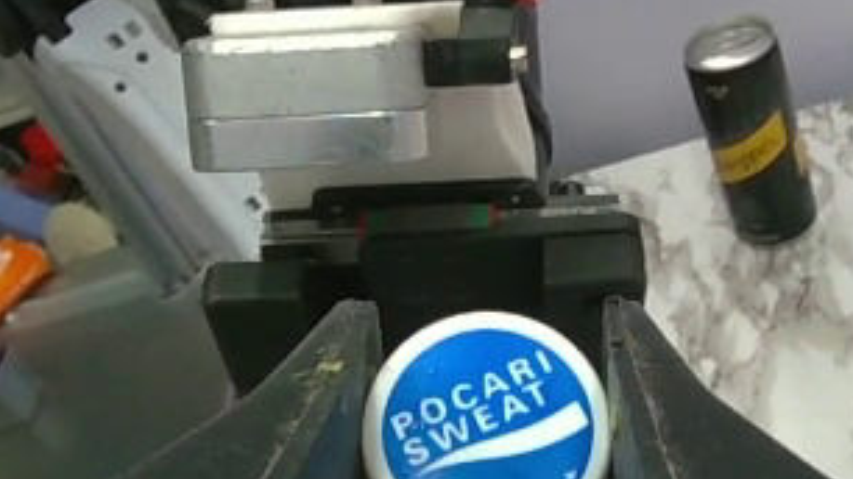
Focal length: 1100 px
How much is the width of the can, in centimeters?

5.1 centimeters

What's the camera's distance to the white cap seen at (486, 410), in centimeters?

11.5 centimeters

